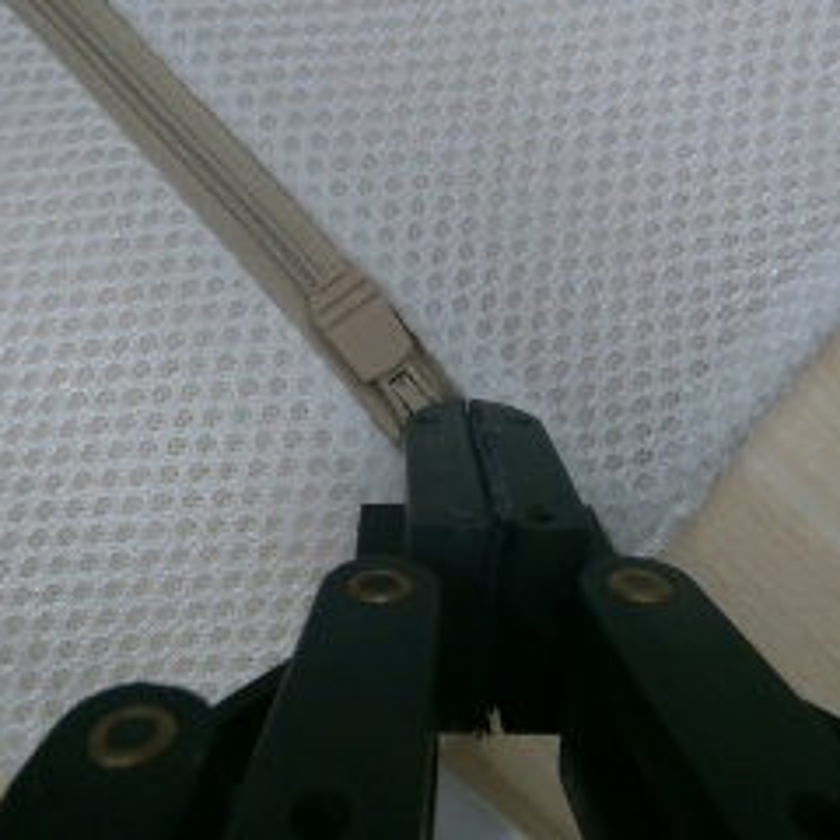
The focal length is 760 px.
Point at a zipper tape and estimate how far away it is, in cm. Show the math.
Pixel: (334, 302)
Endpoints: (206, 222), (264, 171)
Apparent size = √((264 − 206)² + (222 − 171)²) = 77 px
True size ≈ 1.3 cm
Depth = focal length × true size ÷ apparent size = 760 × 1.3 ÷ 77 = 12.8 cm
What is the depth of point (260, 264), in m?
0.124
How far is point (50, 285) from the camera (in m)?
0.121
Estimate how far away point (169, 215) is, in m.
0.126
